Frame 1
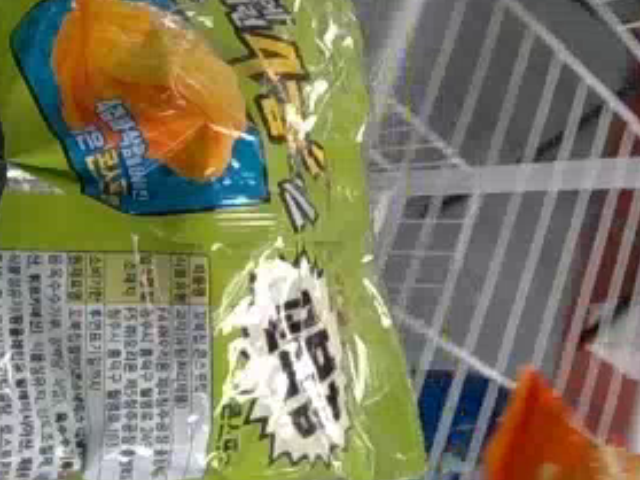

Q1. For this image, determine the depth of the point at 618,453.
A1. ~15.7 in

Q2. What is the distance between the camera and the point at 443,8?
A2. ~71.6 in

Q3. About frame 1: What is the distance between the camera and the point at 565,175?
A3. ~24.9 in

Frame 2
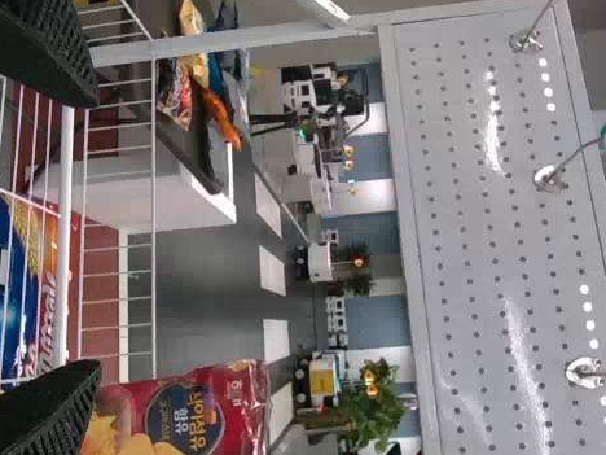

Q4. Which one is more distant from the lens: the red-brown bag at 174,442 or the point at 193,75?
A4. the point at 193,75

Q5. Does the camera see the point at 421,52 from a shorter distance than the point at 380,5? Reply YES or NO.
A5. YES

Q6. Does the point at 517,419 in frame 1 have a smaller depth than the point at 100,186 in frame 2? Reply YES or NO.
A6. YES

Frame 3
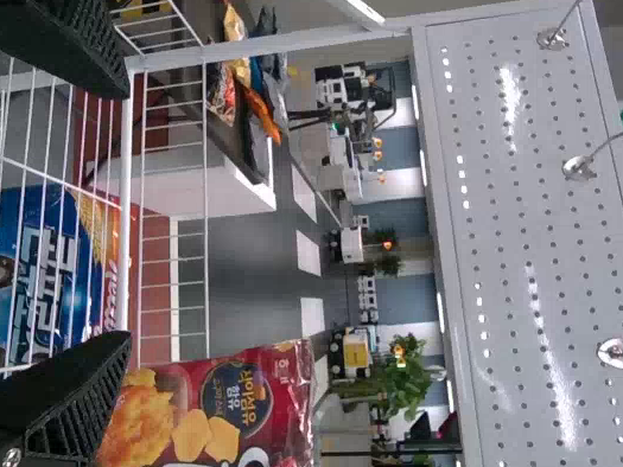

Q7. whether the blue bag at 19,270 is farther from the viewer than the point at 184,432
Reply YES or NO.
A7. YES

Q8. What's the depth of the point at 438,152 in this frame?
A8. ~18.9 in

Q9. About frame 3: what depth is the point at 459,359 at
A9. ~17.4 in

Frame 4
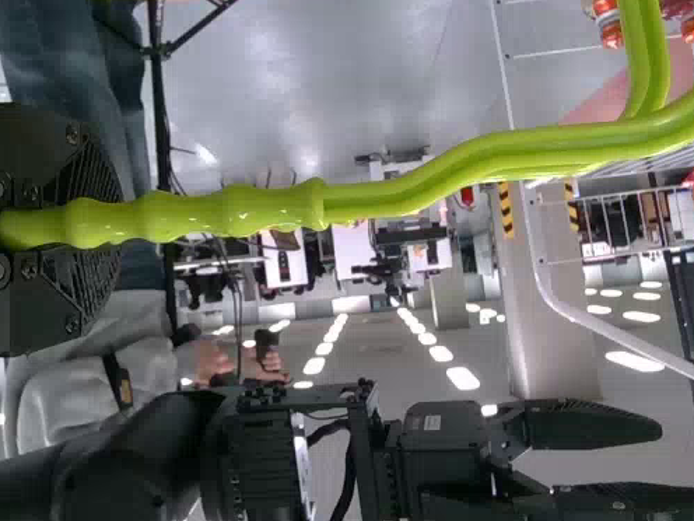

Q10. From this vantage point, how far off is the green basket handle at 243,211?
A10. ~5.4 in

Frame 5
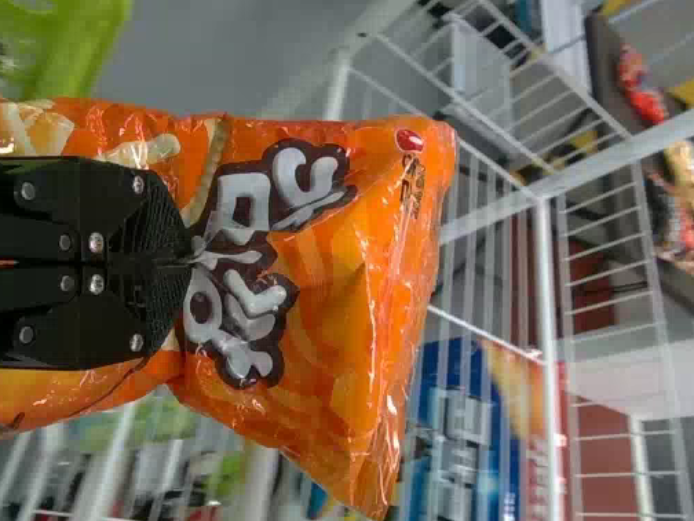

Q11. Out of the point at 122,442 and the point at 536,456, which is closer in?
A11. the point at 536,456

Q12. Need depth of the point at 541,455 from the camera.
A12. ~17.0 in

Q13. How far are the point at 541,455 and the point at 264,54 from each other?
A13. ~61.6 in

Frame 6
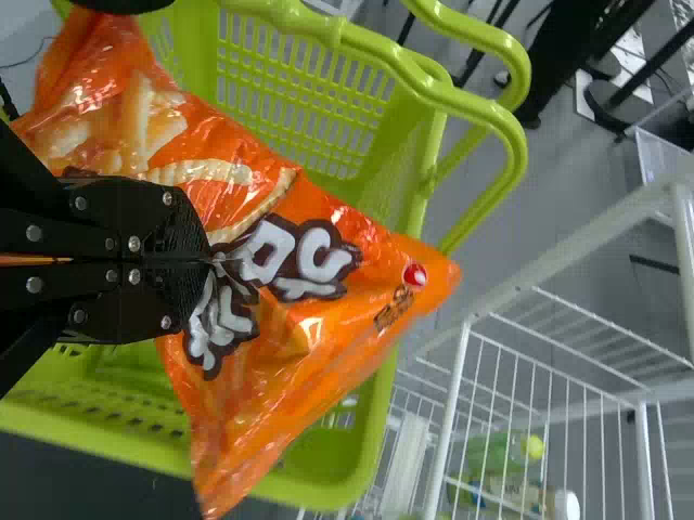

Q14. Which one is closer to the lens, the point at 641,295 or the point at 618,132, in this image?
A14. the point at 641,295

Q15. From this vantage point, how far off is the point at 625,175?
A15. ~78.9 in

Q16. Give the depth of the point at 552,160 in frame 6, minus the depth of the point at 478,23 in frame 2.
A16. 54.0 in

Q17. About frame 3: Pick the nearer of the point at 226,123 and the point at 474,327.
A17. the point at 474,327

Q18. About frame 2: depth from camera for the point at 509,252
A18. ~18.3 in

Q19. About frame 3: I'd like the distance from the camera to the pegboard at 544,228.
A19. ~17.6 in

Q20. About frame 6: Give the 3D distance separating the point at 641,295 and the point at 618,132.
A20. ~39.0 in

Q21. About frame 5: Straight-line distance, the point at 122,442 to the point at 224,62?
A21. ~48.0 in

